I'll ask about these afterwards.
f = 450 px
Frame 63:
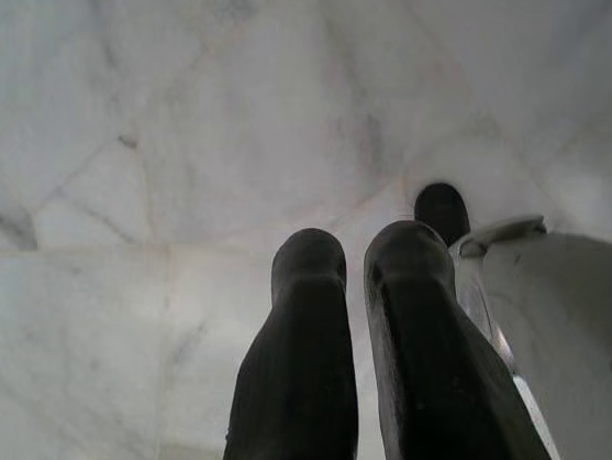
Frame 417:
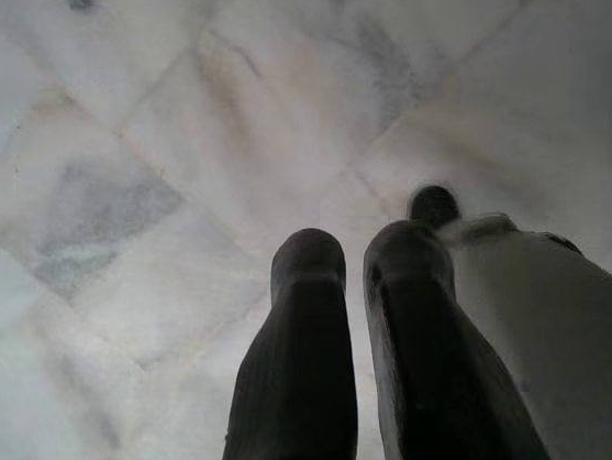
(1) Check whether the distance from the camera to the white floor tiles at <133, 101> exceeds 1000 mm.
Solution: no
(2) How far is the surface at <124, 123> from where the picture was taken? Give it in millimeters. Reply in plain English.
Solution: Roughly 632 mm.
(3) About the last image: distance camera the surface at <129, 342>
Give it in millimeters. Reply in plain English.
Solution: Roughly 674 mm from the viewpoint.
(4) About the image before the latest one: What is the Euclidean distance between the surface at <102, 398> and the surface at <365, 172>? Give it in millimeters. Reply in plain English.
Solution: I'd say 546 mm.
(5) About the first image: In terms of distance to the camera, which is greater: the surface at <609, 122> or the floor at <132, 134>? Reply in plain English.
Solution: the floor at <132, 134>
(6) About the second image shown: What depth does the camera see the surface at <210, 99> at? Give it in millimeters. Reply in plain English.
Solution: The depth is 613 mm.
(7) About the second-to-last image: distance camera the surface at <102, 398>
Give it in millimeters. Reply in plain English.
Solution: The surface at <102, 398> sits about 728 mm away.
